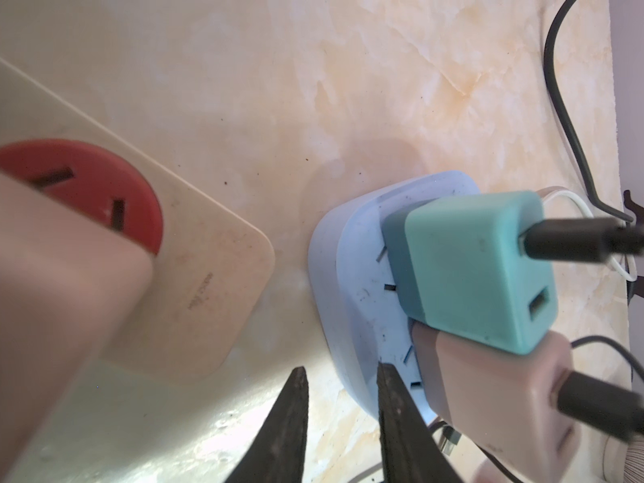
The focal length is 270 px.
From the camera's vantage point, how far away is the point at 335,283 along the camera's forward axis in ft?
0.329

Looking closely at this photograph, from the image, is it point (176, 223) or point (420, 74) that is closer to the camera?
point (176, 223)

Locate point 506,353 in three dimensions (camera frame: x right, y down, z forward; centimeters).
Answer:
(5.5, 3.1, 7.7)

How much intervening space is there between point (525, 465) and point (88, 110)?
170mm

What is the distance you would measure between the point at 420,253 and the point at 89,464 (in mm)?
122

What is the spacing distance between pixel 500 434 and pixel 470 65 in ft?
0.670

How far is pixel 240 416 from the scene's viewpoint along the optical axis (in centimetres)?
11.1

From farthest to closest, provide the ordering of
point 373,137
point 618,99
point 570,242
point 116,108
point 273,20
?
point 618,99 > point 373,137 > point 273,20 > point 116,108 > point 570,242

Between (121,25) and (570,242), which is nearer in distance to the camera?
(570,242)

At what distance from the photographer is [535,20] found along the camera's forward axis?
0.732 ft

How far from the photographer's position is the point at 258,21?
11.3 cm

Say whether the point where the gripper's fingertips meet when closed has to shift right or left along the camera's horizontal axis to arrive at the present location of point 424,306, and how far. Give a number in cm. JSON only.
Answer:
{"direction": "right", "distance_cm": 3.1}

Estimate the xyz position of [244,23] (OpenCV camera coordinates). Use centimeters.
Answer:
(-3.2, -8.4, 11.1)

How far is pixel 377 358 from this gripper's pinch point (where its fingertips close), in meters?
0.019

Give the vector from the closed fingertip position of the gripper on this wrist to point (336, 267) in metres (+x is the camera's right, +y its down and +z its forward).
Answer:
(-0.001, -0.039, 0.002)

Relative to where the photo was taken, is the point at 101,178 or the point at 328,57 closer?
the point at 101,178

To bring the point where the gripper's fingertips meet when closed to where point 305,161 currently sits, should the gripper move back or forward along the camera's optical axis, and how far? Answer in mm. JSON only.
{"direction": "forward", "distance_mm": 27}

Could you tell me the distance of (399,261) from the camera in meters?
0.099

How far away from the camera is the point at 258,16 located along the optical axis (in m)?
0.113

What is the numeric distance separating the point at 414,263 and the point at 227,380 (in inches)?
3.27

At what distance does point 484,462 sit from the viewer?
0.187 meters

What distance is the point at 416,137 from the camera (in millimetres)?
156

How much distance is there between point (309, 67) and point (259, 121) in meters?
0.037

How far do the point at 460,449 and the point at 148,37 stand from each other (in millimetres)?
258

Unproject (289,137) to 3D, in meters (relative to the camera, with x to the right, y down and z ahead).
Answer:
(-0.014, -0.043, 0.120)

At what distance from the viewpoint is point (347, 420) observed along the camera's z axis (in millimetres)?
135

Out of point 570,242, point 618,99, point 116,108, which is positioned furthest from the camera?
point 618,99
